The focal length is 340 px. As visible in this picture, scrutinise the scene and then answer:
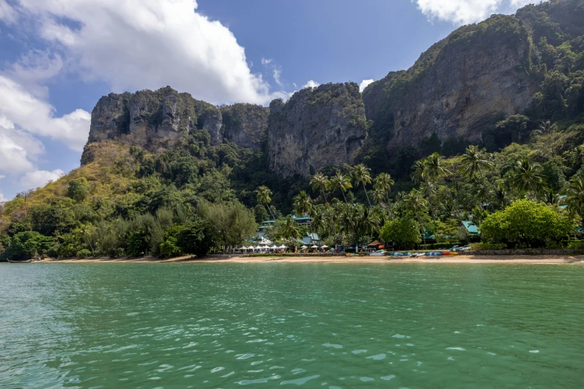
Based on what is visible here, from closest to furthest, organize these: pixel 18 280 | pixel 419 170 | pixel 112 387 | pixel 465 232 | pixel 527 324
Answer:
pixel 112 387, pixel 527 324, pixel 18 280, pixel 465 232, pixel 419 170

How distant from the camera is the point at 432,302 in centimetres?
1878

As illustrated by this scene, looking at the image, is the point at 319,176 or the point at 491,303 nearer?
the point at 491,303

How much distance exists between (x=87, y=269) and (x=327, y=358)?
65413 millimetres

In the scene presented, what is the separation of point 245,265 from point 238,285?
1196 inches

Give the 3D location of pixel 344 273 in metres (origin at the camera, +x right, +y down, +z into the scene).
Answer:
(6.01, 9.14, 38.81)

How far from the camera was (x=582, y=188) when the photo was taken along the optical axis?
42844mm

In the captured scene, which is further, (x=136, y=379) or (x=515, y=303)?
(x=515, y=303)

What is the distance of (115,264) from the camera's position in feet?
247

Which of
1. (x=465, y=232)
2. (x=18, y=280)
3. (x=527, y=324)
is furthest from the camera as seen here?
(x=465, y=232)

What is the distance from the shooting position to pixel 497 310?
16375mm

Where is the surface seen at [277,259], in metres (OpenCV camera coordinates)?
(-2.95, 13.58, 70.19)

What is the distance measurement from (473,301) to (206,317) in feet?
47.8

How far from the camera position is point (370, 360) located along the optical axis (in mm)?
10094

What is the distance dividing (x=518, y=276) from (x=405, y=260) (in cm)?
2467

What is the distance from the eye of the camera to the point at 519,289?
22.4 meters

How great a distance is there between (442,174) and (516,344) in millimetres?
60136

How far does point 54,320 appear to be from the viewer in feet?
58.4

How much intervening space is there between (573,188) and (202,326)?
50.0 metres

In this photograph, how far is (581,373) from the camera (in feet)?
28.1

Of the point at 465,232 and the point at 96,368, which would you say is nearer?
the point at 96,368

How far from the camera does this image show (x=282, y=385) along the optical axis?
332 inches

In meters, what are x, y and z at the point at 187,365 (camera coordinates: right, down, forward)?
(-3.18, 5.21, 10.26)
